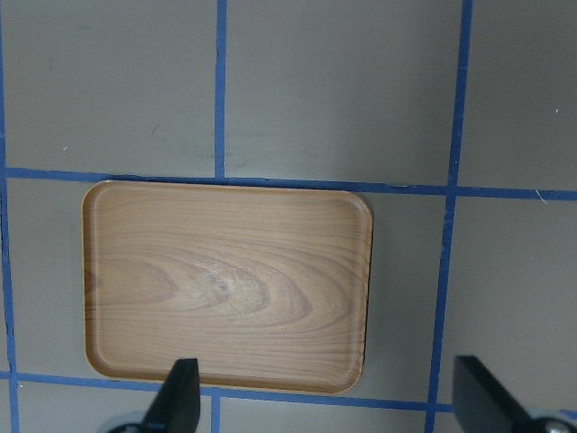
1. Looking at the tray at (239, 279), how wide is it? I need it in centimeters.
roughly 31.5 cm
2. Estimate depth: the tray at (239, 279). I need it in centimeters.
That's 46.1 cm.
